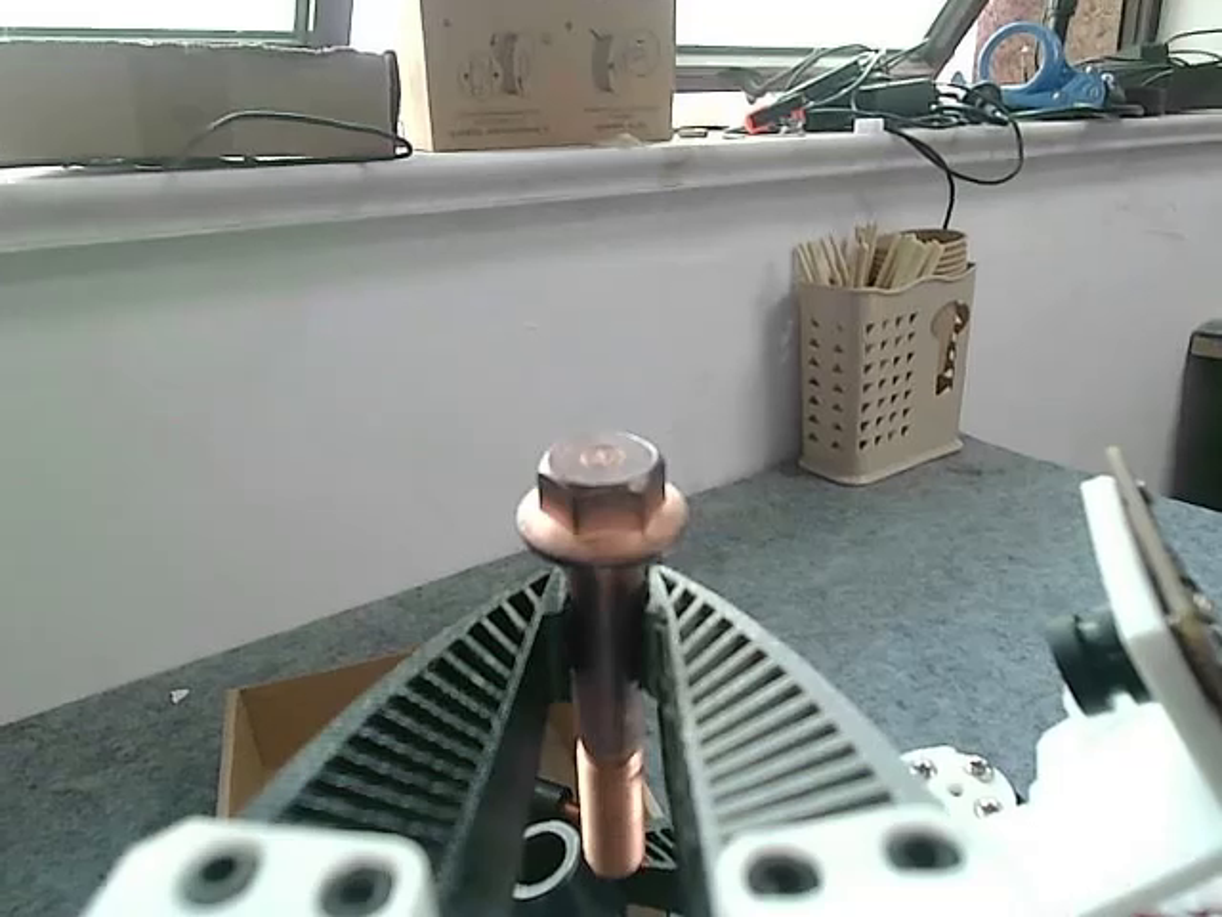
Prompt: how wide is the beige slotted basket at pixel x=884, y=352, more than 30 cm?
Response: no

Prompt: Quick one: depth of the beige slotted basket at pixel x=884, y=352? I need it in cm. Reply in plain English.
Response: The camera is separated from the beige slotted basket at pixel x=884, y=352 by 63 cm.

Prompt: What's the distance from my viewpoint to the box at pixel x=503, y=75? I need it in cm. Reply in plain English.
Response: The box at pixel x=503, y=75 sits 52 cm from the camera.

